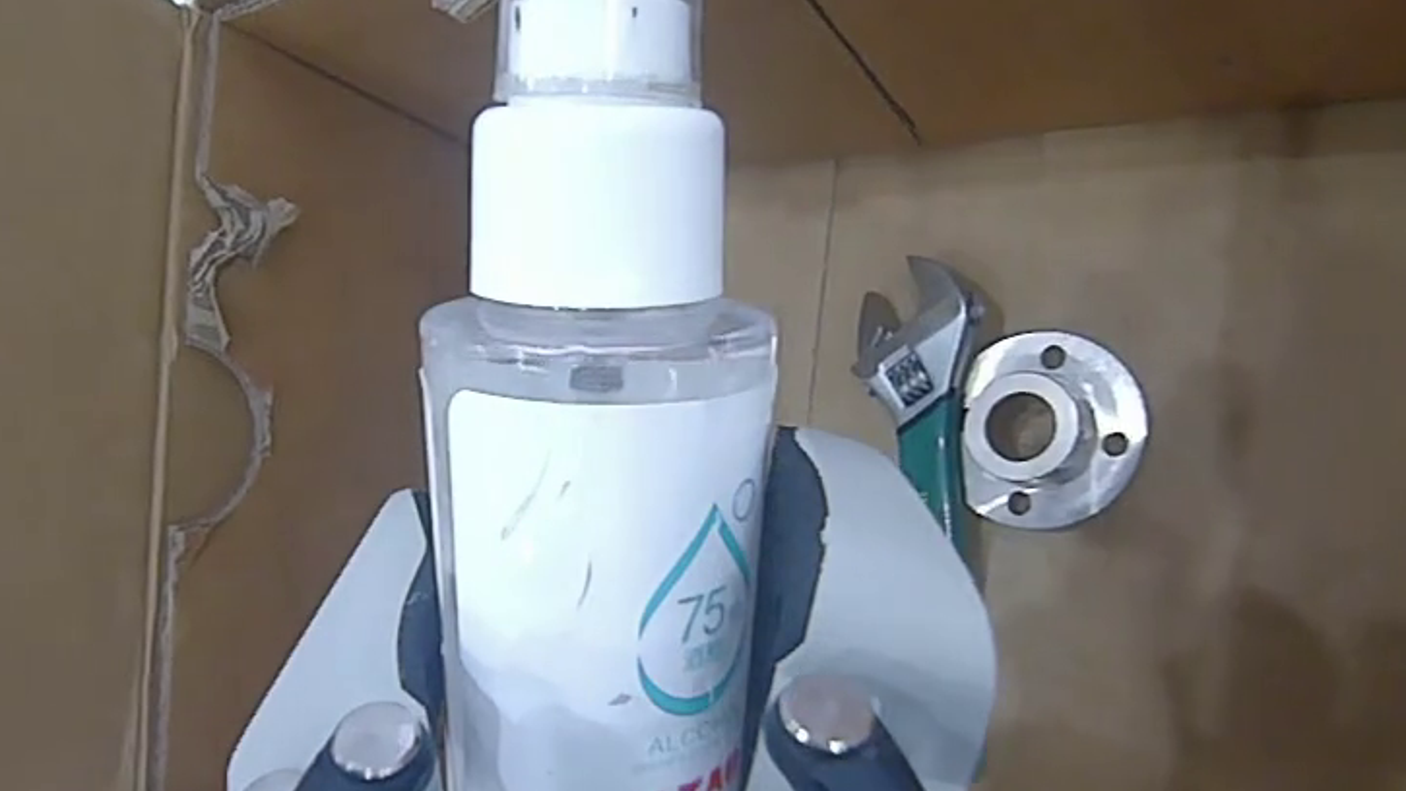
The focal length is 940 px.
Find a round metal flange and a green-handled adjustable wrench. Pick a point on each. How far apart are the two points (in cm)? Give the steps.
Round metal flange: pixel (1055, 382), depth ≈ 24.3 cm
Green-handled adjustable wrench: pixel (918, 361), depth ≈ 27.3 cm
Gap in the image plane ≈ 2.9 cm
Depth gap = 27.3 - 24.3 = 3.0 cm
Straight-line distance = √(gap in the image plane² + depth gap²) = √(2.9² + 3.0²) = 4.2 cm
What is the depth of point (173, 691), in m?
0.252
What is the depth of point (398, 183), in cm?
29.1
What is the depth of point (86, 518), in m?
0.230
